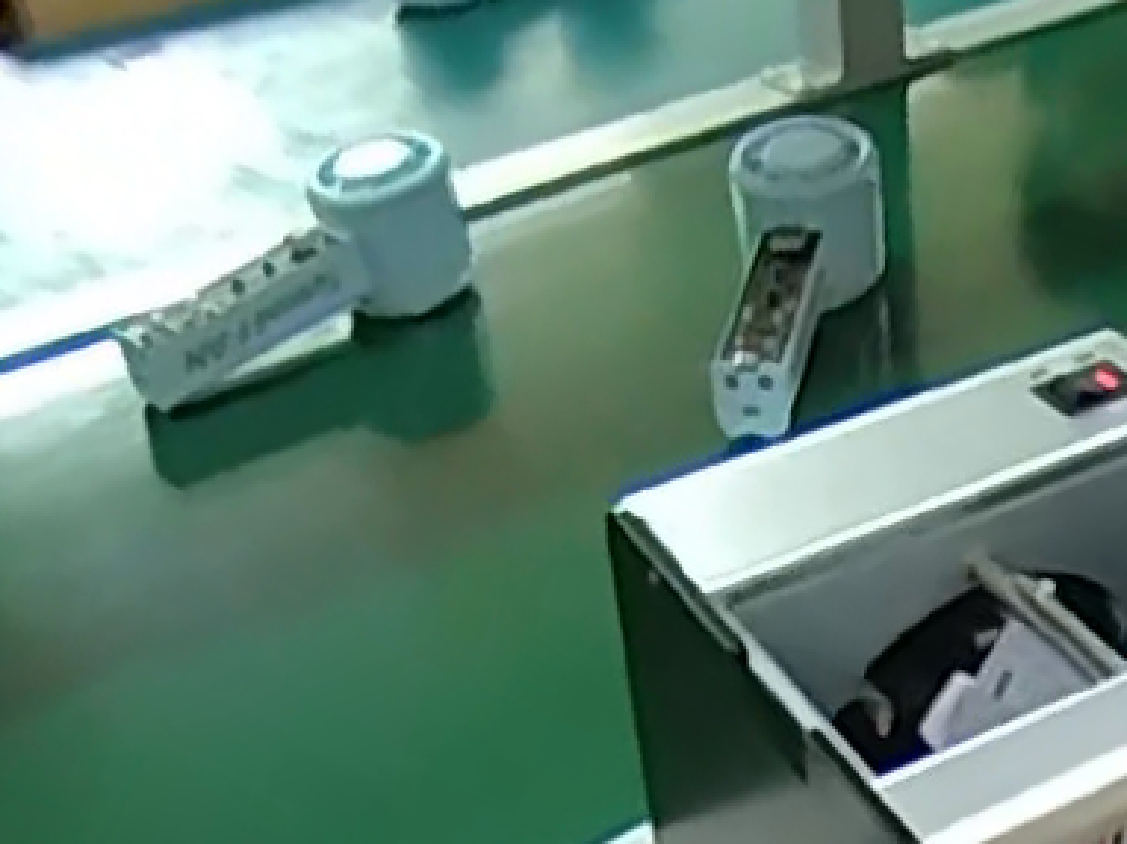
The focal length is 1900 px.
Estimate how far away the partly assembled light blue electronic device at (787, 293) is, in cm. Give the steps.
Opposite edges: (811, 114), (783, 436)
Physical size: about 12.3 cm
Size in pixels = sqrt((811 - 783)^2 + (436 - 114)^2) = 323 px
Distance from the camera = focal length * physical size / size in pixels = 1900 * 12.3 / 323 = 72.4 cm
